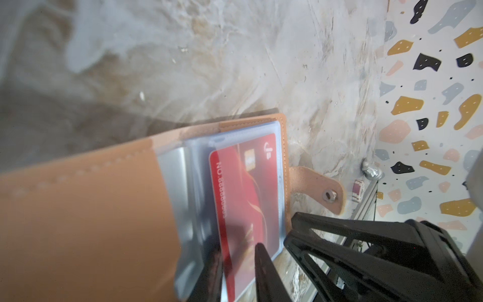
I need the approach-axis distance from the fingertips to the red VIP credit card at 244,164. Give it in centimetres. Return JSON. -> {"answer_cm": 2.0}
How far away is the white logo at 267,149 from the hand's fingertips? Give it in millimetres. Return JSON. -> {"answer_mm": 59}
